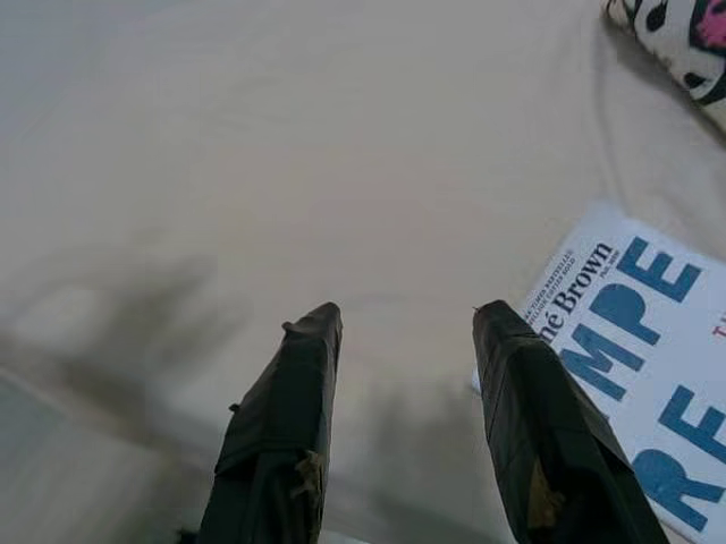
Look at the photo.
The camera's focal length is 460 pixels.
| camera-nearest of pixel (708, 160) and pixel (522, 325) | pixel (522, 325) |
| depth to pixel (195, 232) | 34.1 centimetres |
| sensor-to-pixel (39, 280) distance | 33.5 centimetres |
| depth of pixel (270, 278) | 31.8 centimetres |
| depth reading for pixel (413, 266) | 31.4 centimetres |
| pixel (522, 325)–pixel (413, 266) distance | 22.3 centimetres |
